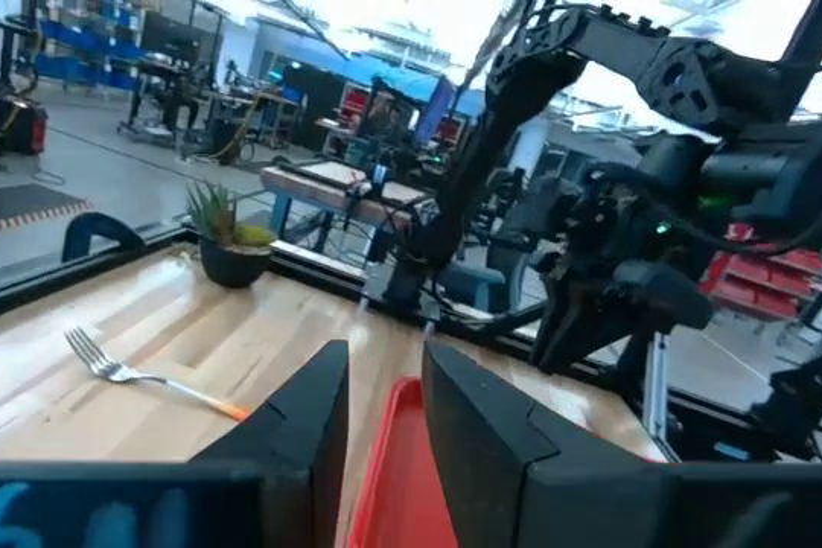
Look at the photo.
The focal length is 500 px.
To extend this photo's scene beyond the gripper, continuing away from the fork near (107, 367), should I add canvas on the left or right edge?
right
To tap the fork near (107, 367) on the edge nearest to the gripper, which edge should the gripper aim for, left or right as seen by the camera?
right
